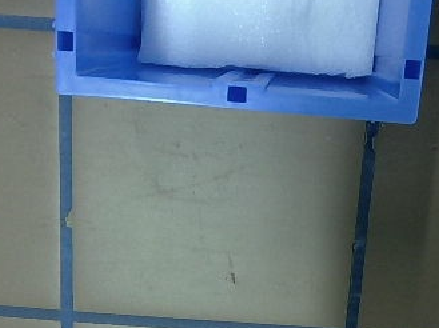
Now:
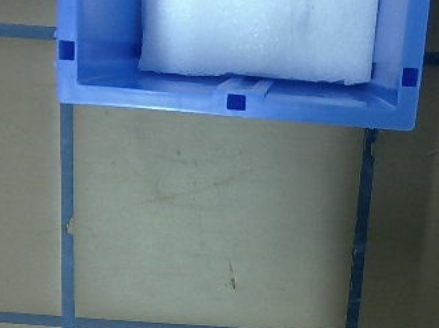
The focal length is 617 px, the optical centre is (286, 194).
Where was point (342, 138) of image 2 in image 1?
[343, 131]
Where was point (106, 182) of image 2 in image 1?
[105, 175]
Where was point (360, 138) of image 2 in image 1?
[361, 131]
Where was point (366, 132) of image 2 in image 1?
[367, 126]
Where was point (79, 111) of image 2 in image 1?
[78, 103]
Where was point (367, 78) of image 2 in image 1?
[369, 70]
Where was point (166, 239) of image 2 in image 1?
[165, 233]
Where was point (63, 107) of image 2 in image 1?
[62, 98]
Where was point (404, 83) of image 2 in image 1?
[407, 75]
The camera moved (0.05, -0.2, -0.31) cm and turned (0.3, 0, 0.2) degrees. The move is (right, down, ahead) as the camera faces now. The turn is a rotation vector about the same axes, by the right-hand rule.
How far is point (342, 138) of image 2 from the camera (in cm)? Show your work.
Match in image 1: (343, 131)
Lens distortion: small
With the camera's turn undone = (343, 131) rotated by (-0.3, 0, -0.2) degrees = (343, 134)
Disparity in y = 134 - 138 = -4 px, too small to triangulate
Depth by eye ≈ 47.8 cm
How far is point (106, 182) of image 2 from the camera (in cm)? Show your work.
Match in image 1: (105, 175)
Lens distortion: small
With the camera's turn undone = (105, 175) rotated by (-0.3, 0, -0.2) degrees = (105, 179)
Disparity in y = 179 - 182 = -3 px, too small to triangulate
Depth by eye ≈ 48.7 cm
